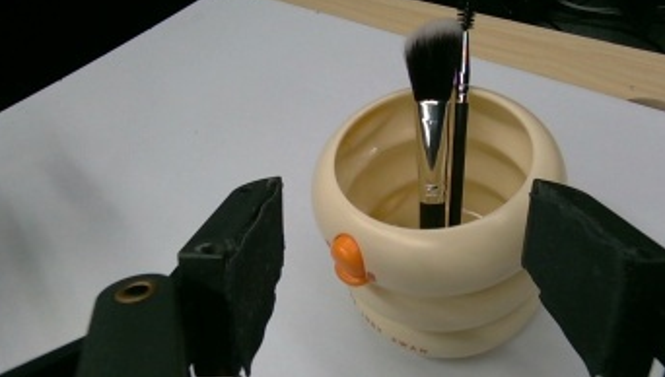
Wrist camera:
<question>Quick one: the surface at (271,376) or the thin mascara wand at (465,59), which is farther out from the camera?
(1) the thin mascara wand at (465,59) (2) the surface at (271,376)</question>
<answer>(2) the surface at (271,376)</answer>
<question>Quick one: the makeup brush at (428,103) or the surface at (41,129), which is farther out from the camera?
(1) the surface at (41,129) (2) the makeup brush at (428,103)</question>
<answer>(1) the surface at (41,129)</answer>
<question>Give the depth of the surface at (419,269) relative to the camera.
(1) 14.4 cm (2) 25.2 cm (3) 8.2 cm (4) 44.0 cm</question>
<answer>(1) 14.4 cm</answer>
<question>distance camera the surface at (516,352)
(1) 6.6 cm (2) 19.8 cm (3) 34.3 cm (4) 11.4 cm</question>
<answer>(2) 19.8 cm</answer>
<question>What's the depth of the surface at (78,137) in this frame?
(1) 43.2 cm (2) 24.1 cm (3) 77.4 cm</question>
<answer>(1) 43.2 cm</answer>
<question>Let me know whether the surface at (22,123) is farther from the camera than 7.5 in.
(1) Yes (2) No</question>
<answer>(1) Yes</answer>
